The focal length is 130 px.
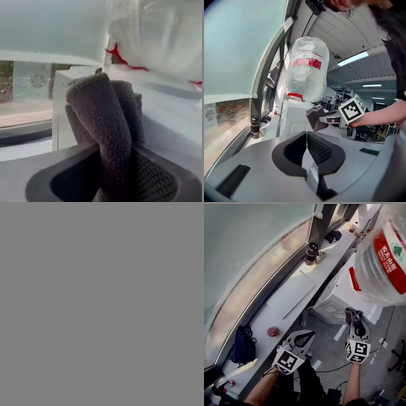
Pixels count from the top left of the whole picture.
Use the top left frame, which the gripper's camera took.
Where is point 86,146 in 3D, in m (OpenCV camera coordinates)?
(-0.011, 0.034, 0.097)

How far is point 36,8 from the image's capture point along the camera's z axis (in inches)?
17.97

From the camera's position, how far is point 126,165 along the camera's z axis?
0.313ft

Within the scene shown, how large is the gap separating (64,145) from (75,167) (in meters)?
0.158

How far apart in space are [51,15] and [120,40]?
0.512m

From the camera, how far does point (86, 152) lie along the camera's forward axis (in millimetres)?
89

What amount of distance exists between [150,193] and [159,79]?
14.7cm

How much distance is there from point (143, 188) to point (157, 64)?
0.151 meters

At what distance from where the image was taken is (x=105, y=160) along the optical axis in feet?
0.314

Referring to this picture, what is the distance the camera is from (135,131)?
0.100m

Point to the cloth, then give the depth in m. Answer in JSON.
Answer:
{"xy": [100, 113], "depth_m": 0.094}

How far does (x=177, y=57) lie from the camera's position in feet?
0.454

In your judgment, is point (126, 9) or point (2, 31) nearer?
point (126, 9)

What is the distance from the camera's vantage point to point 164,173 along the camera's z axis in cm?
6.4

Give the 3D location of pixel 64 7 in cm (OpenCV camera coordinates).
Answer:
(-19.3, -44.8, 52.5)

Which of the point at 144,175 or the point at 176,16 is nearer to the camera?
the point at 144,175

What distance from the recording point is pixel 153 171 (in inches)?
2.89

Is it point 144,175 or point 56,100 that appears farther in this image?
point 56,100
